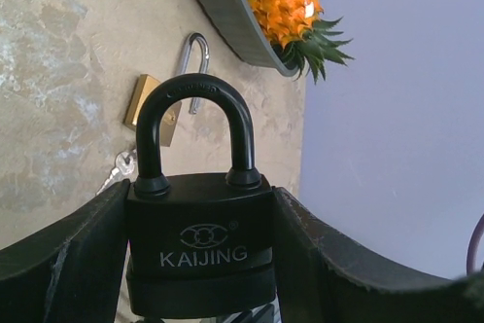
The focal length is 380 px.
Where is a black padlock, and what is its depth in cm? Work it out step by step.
Pixel: (198, 228)
Edge pixels: (200, 74), (200, 317)
Size in pixels = 317 - 74 = 243 px
Real size ≈ 8.6 cm
Depth = focal length · real size / size in pixels = 380 · 8.6 / 243 = 13.4 cm
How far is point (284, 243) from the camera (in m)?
0.112
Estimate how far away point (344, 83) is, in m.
0.755
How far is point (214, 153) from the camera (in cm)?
44.4
